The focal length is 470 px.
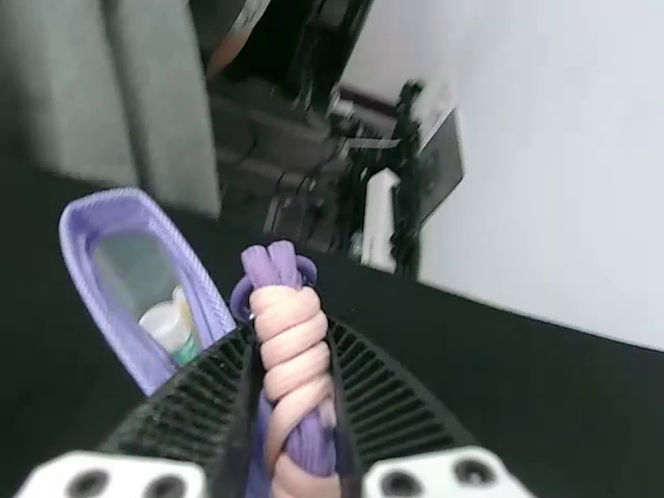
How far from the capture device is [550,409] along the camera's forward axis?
0.40 metres

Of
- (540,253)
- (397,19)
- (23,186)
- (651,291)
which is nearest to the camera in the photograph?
(23,186)

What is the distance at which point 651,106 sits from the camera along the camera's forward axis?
0.63 meters

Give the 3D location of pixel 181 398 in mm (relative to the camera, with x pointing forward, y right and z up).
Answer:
(94, -29, -31)

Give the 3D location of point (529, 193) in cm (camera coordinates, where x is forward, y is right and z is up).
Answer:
(83.0, 35.9, 9.0)

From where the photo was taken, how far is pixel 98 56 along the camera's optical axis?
1.423ft

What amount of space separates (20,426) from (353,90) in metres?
1.70

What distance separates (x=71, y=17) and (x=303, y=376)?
42.0 cm

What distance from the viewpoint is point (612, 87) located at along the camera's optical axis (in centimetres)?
70.3

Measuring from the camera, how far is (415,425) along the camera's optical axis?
0.291ft

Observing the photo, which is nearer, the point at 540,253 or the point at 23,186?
the point at 23,186

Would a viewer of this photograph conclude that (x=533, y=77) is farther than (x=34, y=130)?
Yes

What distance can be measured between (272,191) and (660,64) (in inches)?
36.19

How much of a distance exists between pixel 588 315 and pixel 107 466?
684 mm

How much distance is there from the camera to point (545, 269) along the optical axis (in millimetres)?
740

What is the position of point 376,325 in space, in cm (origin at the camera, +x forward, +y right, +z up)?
(39.9, 4.3, -6.9)

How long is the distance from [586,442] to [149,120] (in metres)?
0.51

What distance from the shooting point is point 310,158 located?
1425 mm

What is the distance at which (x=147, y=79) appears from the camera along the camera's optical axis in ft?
1.54

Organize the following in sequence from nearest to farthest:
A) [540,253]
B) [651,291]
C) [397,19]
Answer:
[651,291] < [540,253] < [397,19]

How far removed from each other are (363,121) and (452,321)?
4.178 feet

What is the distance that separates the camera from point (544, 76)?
2.887ft

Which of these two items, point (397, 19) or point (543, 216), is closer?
point (543, 216)
